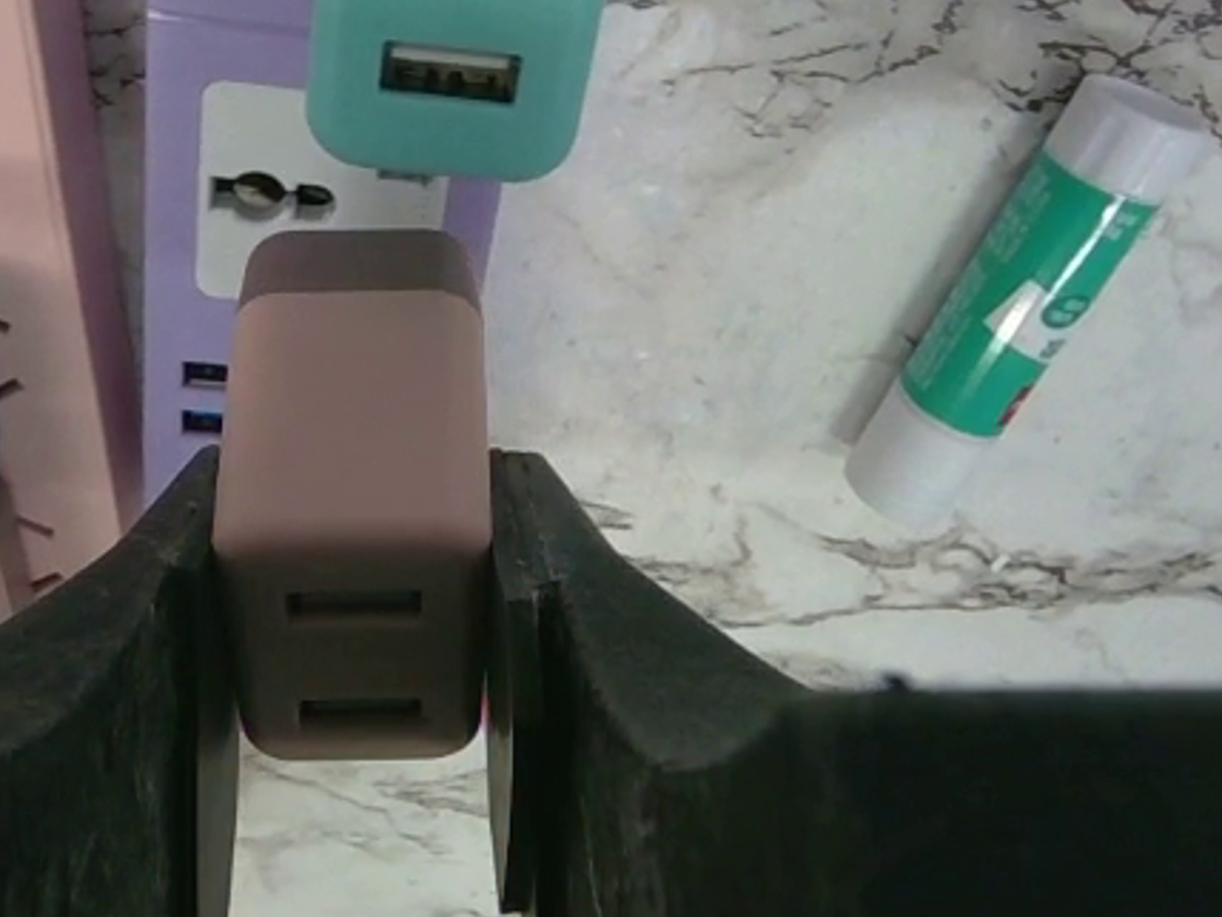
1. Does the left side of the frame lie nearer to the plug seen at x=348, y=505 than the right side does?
yes
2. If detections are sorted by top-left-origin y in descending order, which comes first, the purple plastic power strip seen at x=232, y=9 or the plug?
the plug
